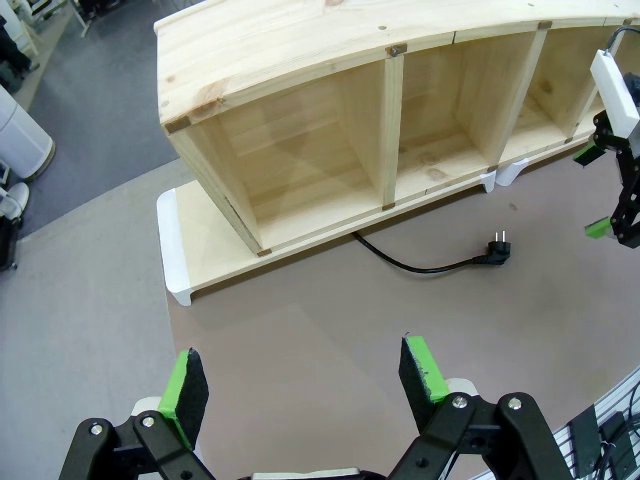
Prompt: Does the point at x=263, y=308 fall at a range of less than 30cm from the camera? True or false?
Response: False

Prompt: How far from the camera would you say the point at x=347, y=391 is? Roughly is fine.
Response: Roughly 48cm from the viewpoint.

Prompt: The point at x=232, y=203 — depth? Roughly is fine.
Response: Close to 42cm.

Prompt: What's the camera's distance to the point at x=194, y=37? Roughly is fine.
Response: Around 33cm.

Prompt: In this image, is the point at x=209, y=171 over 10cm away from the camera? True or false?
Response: True

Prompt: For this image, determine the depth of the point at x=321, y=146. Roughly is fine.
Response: 57cm.

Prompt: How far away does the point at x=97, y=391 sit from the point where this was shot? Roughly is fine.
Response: Maybe 92cm.

